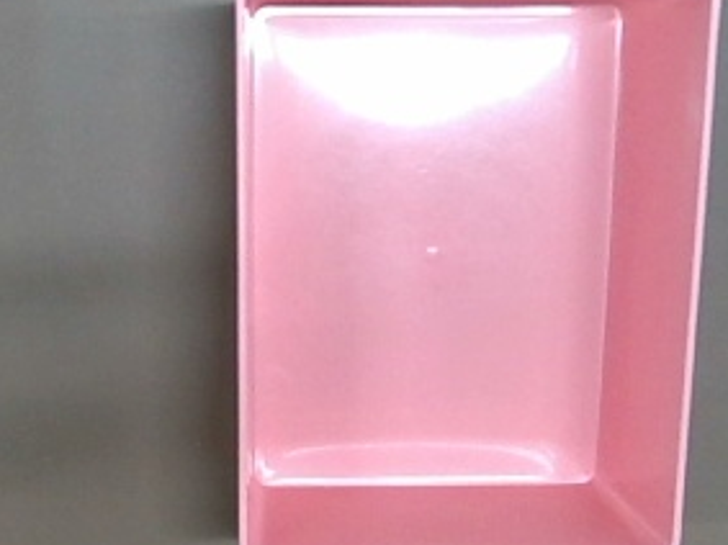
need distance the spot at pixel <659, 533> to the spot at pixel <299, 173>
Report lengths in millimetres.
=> 291 millimetres.
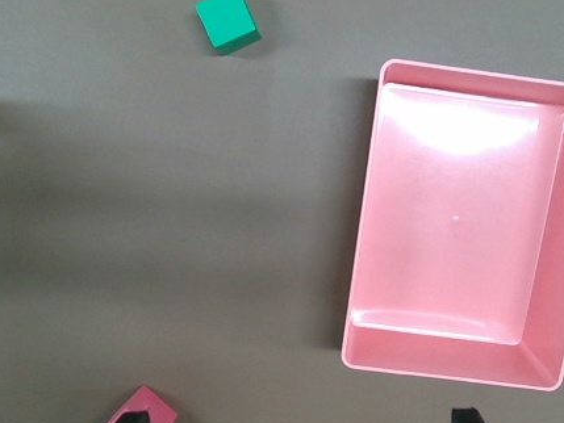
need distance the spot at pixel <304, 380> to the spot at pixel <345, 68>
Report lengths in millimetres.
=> 389 millimetres.
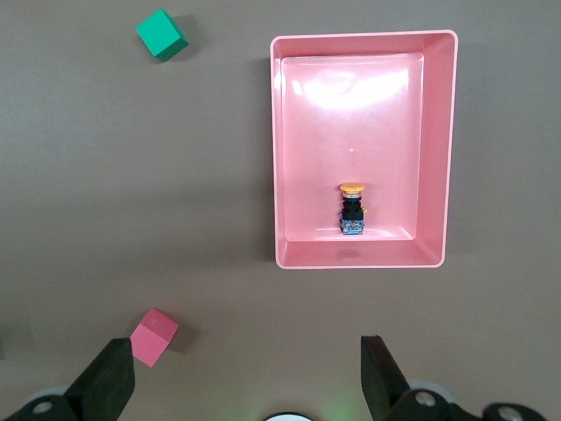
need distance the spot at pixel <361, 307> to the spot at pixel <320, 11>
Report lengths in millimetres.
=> 490 millimetres.
